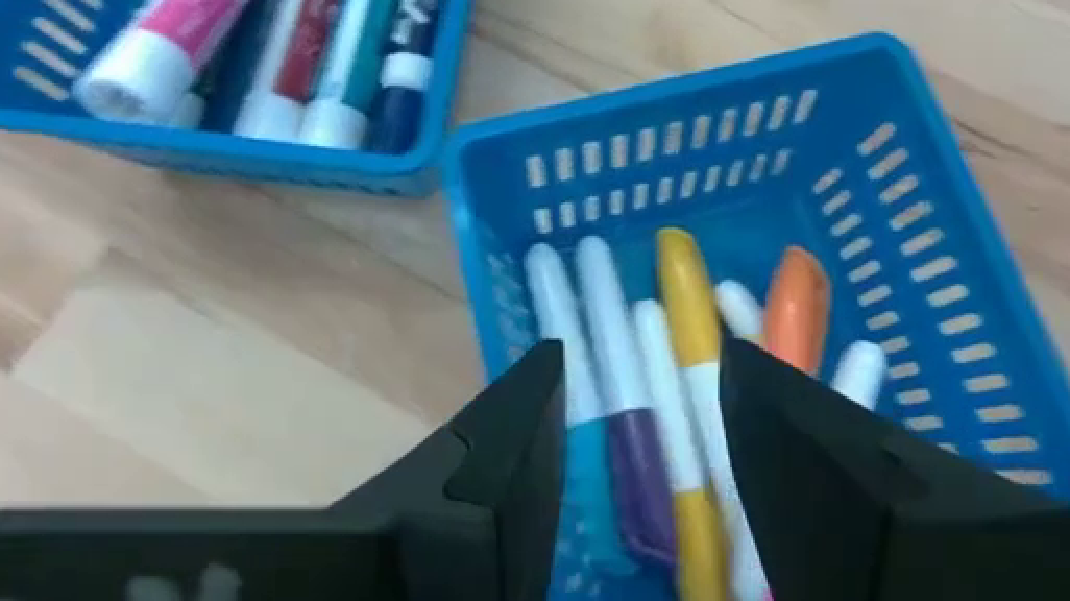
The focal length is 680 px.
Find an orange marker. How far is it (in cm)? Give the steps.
Location: (799, 286)
Endpoints: (765, 304), (829, 313)
Apparent span = √((829 - 765)² + (313 - 304)²) = 65 px
Real span ≈ 1.7 cm
Depth = focal length × real span / apparent span = 680 × 1.7 / 65 = 17.8 cm
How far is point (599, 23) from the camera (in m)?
0.226
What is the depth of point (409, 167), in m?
0.148
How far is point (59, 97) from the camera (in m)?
0.173
